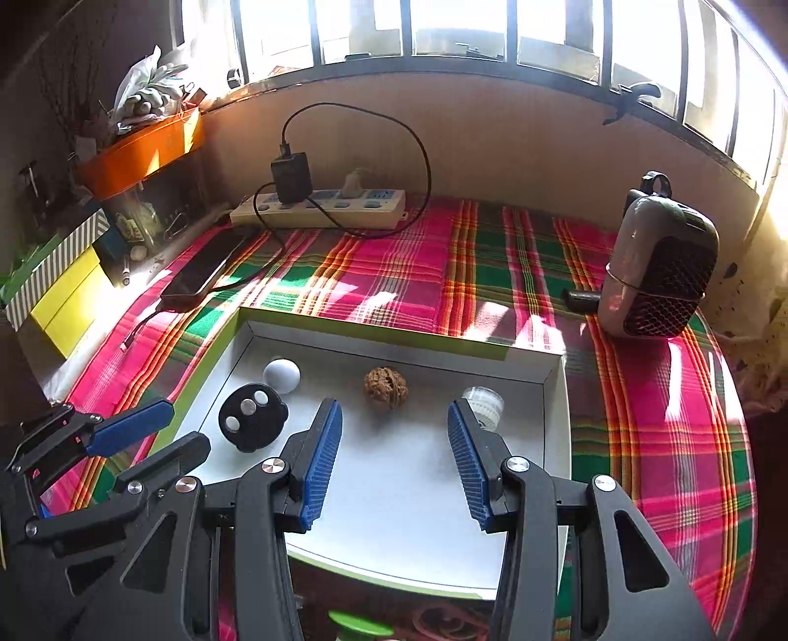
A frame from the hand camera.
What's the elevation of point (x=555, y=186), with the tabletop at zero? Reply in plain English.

It's 4.6cm up.

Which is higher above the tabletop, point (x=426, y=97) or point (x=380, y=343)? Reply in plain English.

It's point (x=426, y=97).

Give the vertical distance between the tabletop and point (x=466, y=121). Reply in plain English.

Its height is 12.2cm.

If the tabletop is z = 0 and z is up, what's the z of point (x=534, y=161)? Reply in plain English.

Its height is 7.7cm.

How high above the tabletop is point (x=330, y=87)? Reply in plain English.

It's 17.9cm up.

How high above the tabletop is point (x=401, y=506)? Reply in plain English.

It's 0.0cm up.

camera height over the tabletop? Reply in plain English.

It's 18.0cm up.

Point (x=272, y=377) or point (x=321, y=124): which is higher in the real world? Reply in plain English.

Point (x=321, y=124) is higher.

